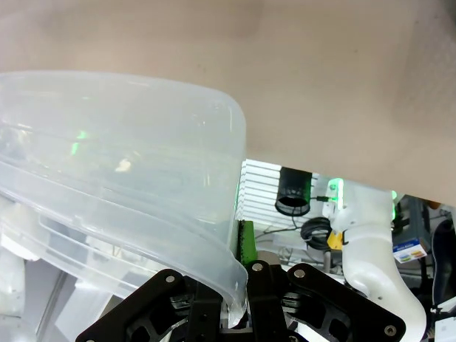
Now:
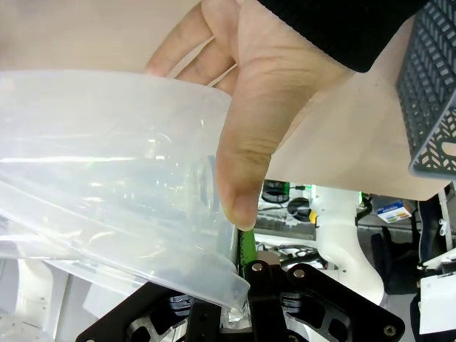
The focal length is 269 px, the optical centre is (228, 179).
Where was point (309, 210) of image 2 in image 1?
[328, 233]
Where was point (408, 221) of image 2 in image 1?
[418, 266]
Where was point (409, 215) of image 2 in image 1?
[425, 254]
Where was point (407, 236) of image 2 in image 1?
[414, 281]
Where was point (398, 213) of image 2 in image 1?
[413, 251]
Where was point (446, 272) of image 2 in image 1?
out of view
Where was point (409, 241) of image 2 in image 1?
[417, 286]
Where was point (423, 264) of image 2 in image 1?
[438, 307]
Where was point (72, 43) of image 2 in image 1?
out of view
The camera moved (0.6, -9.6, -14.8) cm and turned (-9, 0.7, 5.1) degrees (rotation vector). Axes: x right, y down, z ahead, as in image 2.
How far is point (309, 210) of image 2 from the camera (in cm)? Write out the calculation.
Match in image 1: (328, 233)
Lens distortion: too large to triangulate
Depth ≈ 93.7 cm
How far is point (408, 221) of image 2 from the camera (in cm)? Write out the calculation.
Match in image 1: (418, 266)
Lens distortion: too large to triangulate
Depth ≈ 242.4 cm
